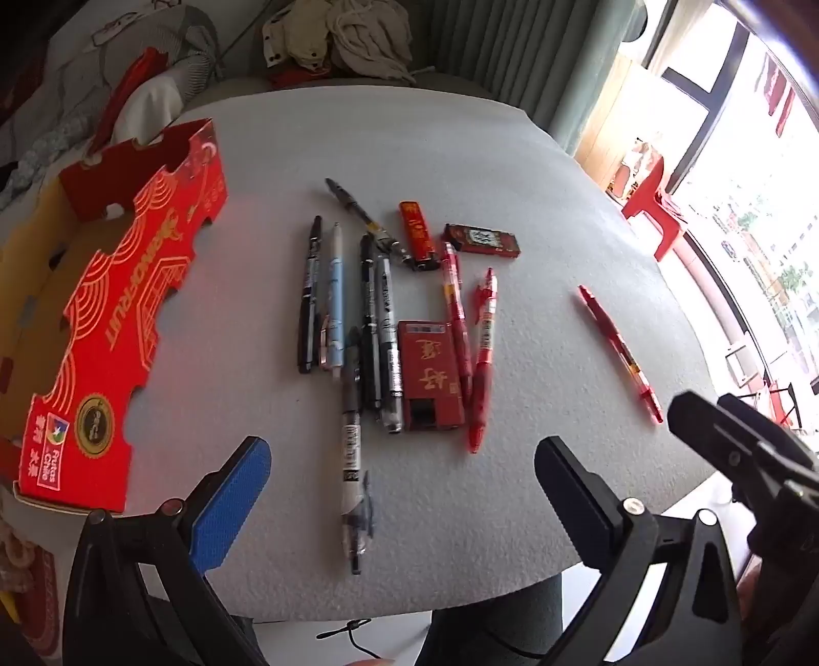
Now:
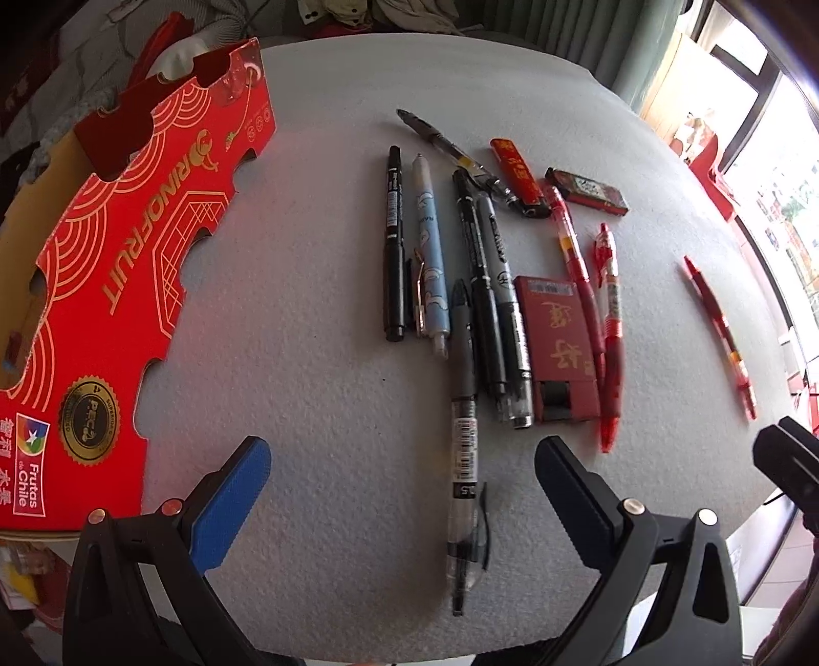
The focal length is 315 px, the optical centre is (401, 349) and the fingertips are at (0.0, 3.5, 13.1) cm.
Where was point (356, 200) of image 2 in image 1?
[285, 264]
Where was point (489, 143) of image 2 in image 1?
[398, 205]
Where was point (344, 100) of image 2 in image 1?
[286, 166]
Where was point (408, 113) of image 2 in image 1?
[333, 183]
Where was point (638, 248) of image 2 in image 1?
[526, 285]
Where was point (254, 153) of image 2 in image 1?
[210, 220]
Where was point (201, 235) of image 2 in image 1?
[170, 292]
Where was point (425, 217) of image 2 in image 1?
[332, 279]
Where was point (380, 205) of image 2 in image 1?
[303, 267]
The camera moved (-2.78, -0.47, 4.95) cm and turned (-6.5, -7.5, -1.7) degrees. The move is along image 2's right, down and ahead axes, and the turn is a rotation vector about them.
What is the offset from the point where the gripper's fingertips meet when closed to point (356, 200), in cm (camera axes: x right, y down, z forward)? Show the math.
Same point in image 1: (285, 264)
Lens distortion: too large to triangulate
Depth ≈ 15.3 cm
Right of the camera ≈ -2.4 cm
Down from the camera ≈ -7.9 cm
Offset = (right, down, depth) - fingertips = (-2.4, -7.9, 15.3) - (0.0, 3.5, 13.1) = (-2.4, -11.4, 2.2) cm
Between the fingers? no
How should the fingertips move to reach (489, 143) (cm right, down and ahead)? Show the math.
Same point in image 1: (398, 205)
Lens distortion: too large to triangulate
Depth ≈ 18.2 cm
Right of the camera ≈ 6.2 cm
Down from the camera ≈ -14.6 cm
Offset = (right, down, depth) - fingertips = (6.2, -14.6, 18.2) - (0.0, 3.5, 13.1) = (6.2, -18.1, 5.1) cm
Between the fingers? no
